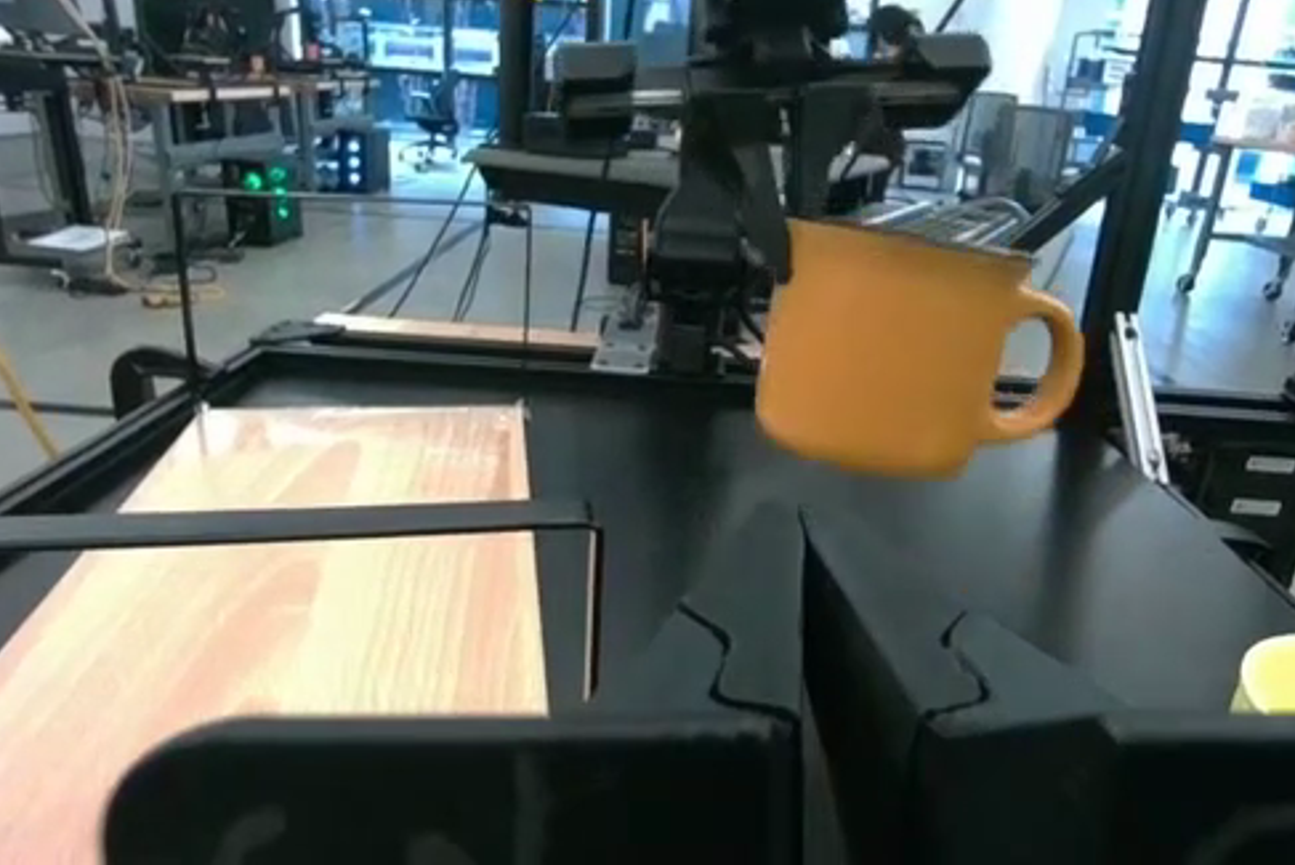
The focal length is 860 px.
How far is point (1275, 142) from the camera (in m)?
3.527
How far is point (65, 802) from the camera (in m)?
0.253
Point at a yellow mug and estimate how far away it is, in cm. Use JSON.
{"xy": [900, 307], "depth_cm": 31.6}
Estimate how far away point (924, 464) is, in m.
0.338
